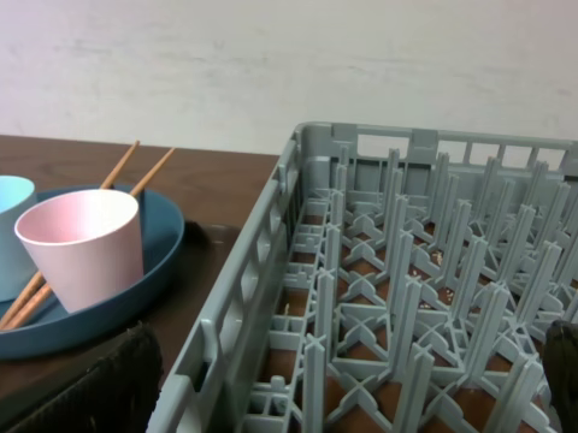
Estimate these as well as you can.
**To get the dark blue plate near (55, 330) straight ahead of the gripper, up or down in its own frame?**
down

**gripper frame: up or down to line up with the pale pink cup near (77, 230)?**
down

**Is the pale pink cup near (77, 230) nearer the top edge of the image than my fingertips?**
yes

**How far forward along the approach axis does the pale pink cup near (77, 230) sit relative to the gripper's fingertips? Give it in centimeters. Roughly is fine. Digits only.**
20

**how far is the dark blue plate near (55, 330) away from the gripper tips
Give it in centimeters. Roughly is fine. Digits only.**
24

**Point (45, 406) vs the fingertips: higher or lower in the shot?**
lower

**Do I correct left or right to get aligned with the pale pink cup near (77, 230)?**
left

